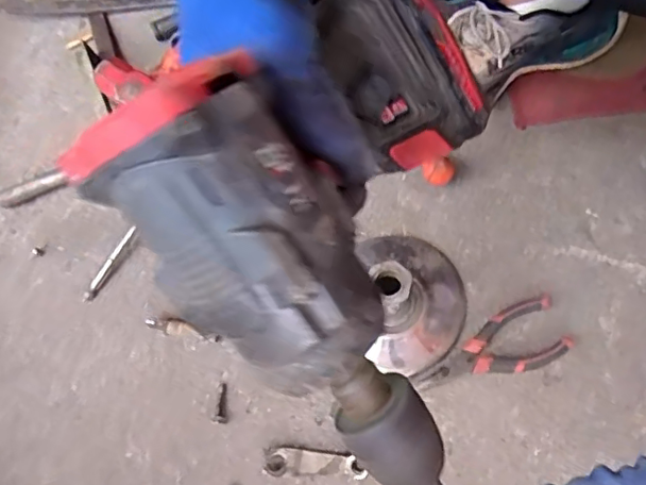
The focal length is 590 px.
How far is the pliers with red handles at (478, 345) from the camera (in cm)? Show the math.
Edges: (410, 379), (550, 305)
True size ≈ 14.5 cm
Apparent size = √((550 - 410)² + (379 - 305)²) = 158 px
Depth = focal length · true size / apparent size = 590 · 14.5 / 158 = 54.1 cm
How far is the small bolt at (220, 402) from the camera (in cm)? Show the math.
Edges: (220, 382), (220, 423)
True size ≈ 3.7 cm
Apparent size = 423 - 382 = 41 px
Depth = focal length · true size / apparent size = 590 · 3.7 / 41 = 53.2 cm
